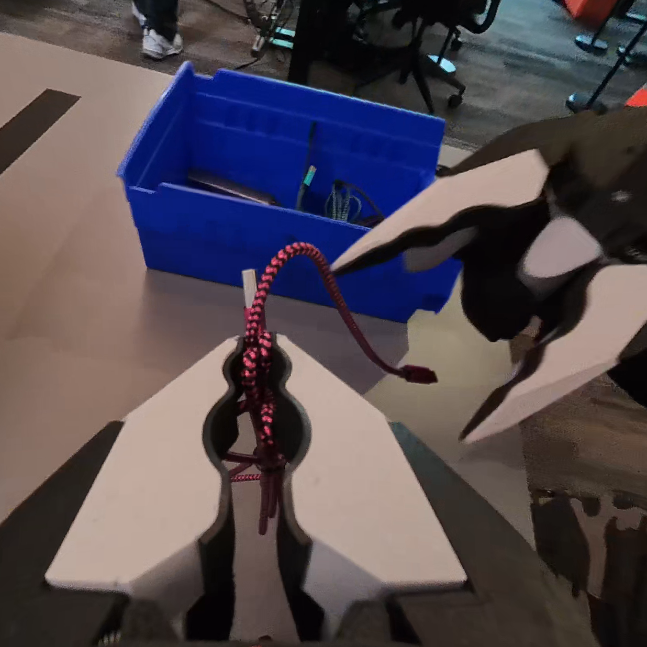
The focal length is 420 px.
i need the depth for the blue bin at pixel (191, 230)
36.5cm from the camera.

Looking at this photo, what's the depth of the point at (66, 535)?
5.9cm, roughly.

closest to cam between the point at (311, 248) and the point at (226, 501)?
The point at (226, 501) is in front.

What distance is the point at (468, 294) from the camera at?
Looks like 26.9cm.

